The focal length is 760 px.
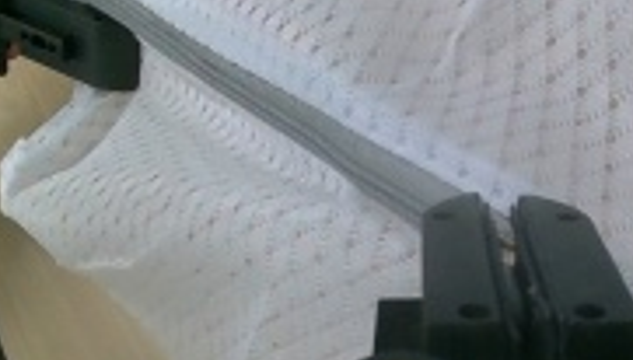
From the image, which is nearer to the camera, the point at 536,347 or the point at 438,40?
the point at 536,347

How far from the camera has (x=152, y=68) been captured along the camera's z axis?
0.24 metres

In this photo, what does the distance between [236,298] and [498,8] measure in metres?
0.09

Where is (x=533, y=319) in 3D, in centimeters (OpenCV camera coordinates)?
(2.3, 1.5, 7.8)

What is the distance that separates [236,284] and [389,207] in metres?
0.05

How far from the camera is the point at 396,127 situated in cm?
15.9

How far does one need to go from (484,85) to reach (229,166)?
2.71 inches

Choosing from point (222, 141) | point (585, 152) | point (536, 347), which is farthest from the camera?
point (222, 141)

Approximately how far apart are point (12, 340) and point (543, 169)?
260 mm

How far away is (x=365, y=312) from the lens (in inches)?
6.35

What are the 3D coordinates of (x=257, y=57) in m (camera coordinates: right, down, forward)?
(-0.013, -0.029, 0.189)

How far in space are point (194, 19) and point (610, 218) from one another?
4.71 inches

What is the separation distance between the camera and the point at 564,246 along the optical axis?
0.284 feet

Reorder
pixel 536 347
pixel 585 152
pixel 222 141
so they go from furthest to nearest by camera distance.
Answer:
pixel 222 141
pixel 585 152
pixel 536 347

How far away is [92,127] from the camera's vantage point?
241 millimetres

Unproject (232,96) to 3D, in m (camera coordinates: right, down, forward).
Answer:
(-0.020, -0.021, 0.199)

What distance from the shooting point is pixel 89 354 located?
287 millimetres

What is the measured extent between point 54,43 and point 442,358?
20.0 centimetres

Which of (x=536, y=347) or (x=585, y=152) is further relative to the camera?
(x=585, y=152)

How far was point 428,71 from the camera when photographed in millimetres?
180

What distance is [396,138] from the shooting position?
0.15 meters

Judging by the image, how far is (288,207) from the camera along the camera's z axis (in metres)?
0.18
